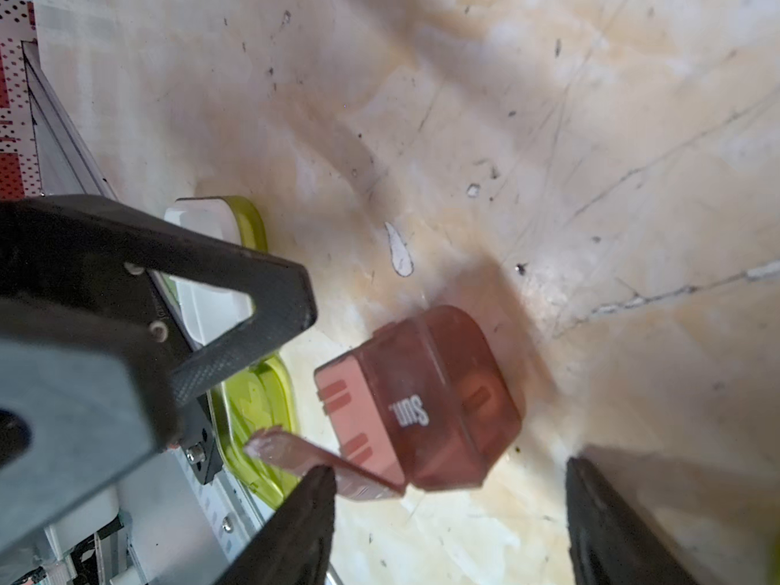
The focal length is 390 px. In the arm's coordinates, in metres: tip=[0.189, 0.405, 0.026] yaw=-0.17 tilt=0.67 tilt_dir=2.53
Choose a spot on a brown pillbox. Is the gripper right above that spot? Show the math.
Brown pillbox: at (428, 404)
Where the gripper would land: (448, 497)
Offset right in the image ≈ -0.005 m
Offset up in the image ≈ 0.022 m
Image right, in the arm's axes = (cos(yaw), sin(yaw)) = (cos(-0.17), sin(-0.17)) = (0.986, -0.169)
Image up, in the arm's axes = (-sin(yaw), cos(yaw)) = (0.169, 0.986)
Move = offset right × image right + offset up × image up = -0.005 × (0.986, -0.169) + 0.022 × (0.169, 0.986) = (-0.001, 0.023) m
Goal = tip + move = (0.189, 0.405) + (-0.001, 0.023) = (0.188, 0.428) m
Distance to move = √((-0.001)² + 0.023²) = 0.023 m
Lined up (within 0.02 m)? 0.023 ≥ 0.02, so no
